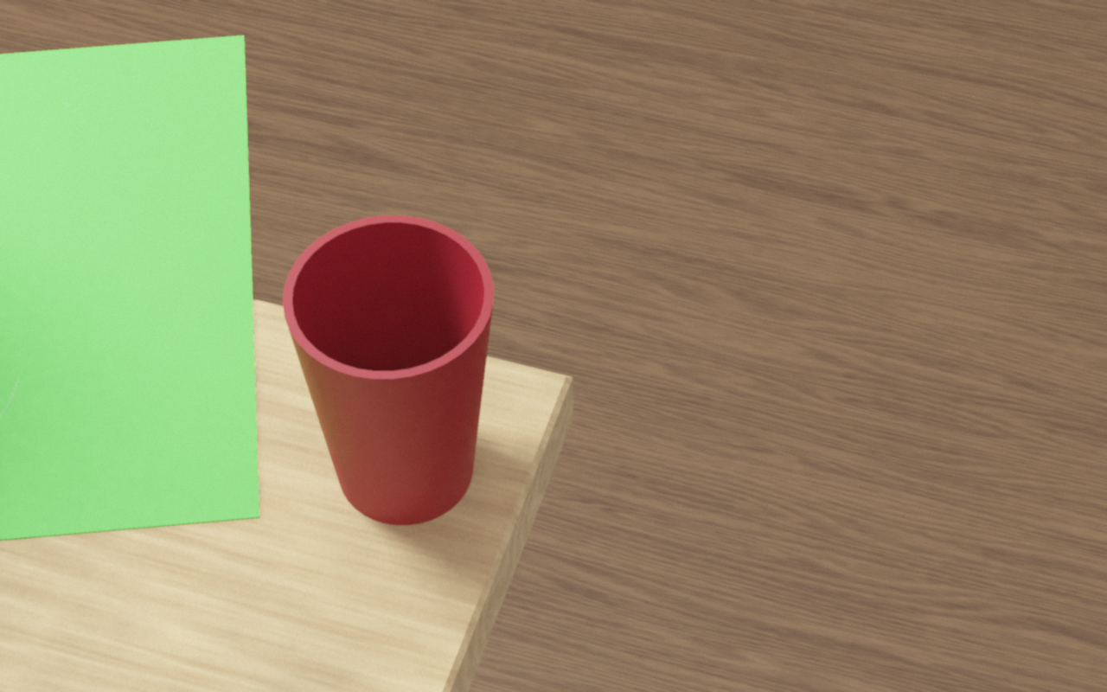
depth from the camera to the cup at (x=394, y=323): 2.8ft.
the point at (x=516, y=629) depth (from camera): 5.2ft.
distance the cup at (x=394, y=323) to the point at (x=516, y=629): 2.5ft.
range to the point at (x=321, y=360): 2.6ft.
